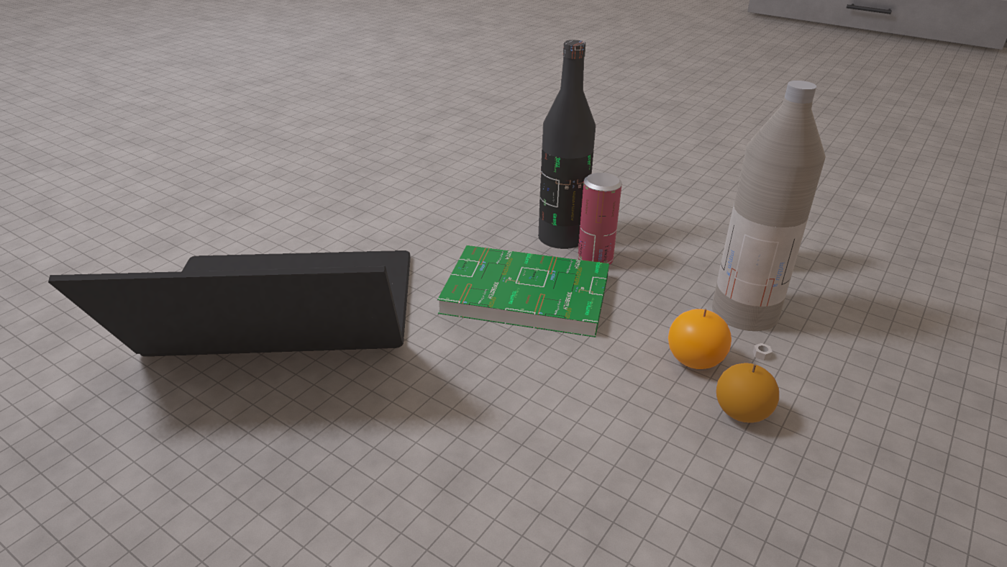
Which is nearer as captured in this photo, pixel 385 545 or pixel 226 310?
pixel 385 545

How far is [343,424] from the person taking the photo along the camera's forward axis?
77.0cm

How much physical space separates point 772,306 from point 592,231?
0.261 metres

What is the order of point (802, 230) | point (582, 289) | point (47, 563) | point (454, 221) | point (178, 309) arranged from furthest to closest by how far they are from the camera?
point (454, 221), point (582, 289), point (802, 230), point (178, 309), point (47, 563)

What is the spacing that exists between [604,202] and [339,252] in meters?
0.396

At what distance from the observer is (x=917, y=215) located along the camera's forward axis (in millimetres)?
1183

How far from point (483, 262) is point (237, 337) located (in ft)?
1.143

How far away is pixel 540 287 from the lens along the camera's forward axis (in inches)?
37.50

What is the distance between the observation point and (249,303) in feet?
2.435

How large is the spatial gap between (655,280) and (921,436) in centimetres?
38.3

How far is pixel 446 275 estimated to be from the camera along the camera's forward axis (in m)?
1.018

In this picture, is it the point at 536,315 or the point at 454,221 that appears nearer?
the point at 536,315

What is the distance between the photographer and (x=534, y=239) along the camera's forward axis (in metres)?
1.103

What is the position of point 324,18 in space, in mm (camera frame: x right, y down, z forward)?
(-573, -847, 2242)

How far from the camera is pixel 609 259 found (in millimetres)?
1029

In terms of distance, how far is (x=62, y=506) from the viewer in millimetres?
677

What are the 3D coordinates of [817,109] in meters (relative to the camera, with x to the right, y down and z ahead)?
(0.715, -0.396, 1.598)
